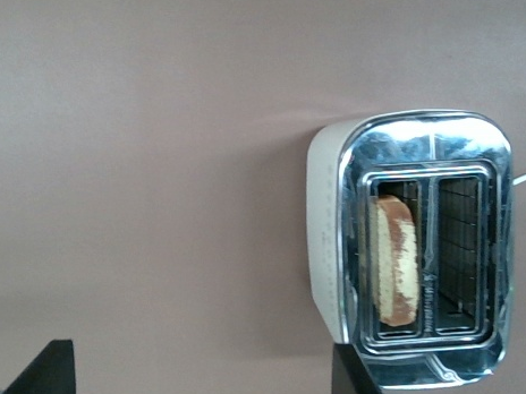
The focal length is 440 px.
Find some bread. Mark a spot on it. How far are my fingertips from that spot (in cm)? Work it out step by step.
Where the fingertips would meet: at (207, 352), depth ≈ 16.4 cm
Bread: at (393, 241), depth ≈ 34.6 cm
Ahead = object depth - fingertip depth = 34.6 - 16.4 = 18.2 cm
Right of the fingertips ≈ 13.5 cm
Down from the fingertips ≈ -2.1 cm
Total distance = √(ahead² + right² + down²) = √(18.2² + 13.5² + (-2.1)²) = 22.8 cm
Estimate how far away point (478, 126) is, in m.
0.361
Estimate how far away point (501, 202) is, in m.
0.368
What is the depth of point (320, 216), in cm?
44.4
